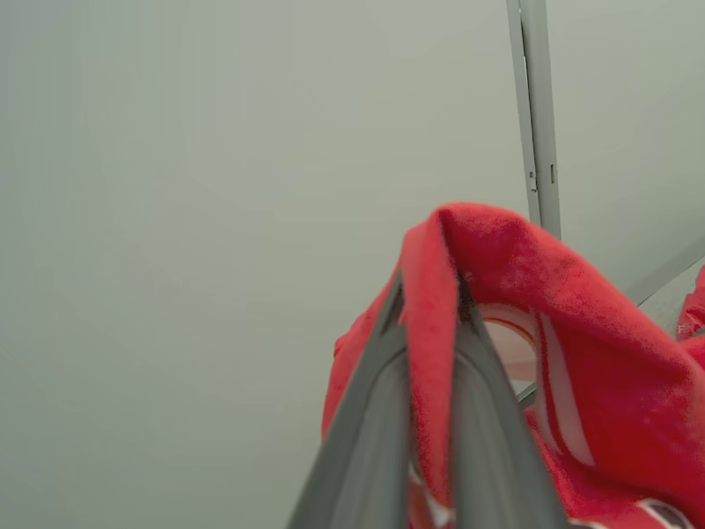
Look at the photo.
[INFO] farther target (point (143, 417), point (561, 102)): Point (561, 102).
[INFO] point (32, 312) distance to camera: 440 mm.
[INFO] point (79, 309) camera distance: 457 mm.
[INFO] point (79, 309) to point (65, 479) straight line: 190 mm.
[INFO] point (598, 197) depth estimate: 791 mm.
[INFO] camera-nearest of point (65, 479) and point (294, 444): Point (65, 479).
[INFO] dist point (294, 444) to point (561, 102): 692 mm.
